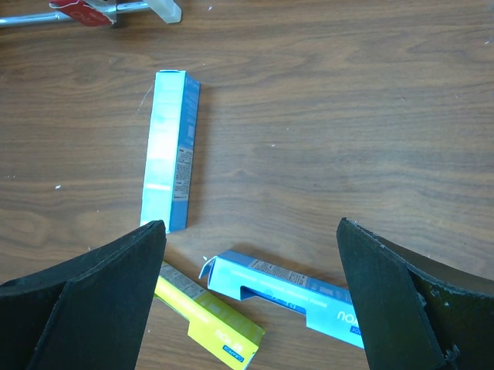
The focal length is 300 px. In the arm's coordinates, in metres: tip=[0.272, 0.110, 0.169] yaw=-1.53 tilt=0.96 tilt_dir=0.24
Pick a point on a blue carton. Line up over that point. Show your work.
Blue carton: at (175, 102)
Where the gripper would land: (294, 216)
Gap right in the picture: about -0.109 m
Gap up in the picture: about 0.110 m
Picture right, in the arm's axes = (cos(yaw), sin(yaw)) = (cos(-1.53), sin(-1.53)) = (0.041, -0.999)
Picture up, in the arm's axes = (-sin(yaw), cos(yaw)) = (0.999, 0.041)
Move = gap right * picture right + gap up * picture up = -0.109 * (0.041, -0.999) + 0.110 * (0.999, 0.041) = (0.105, 0.113) m
New position = tip + move = (0.272, 0.110) + (0.105, 0.113) = (0.377, 0.223) m
Distance to move = sqrt(0.105^2 + 0.113^2) = 0.154 m
Already lined up (within 0.02 m)? 0.154 >= 0.02, so no
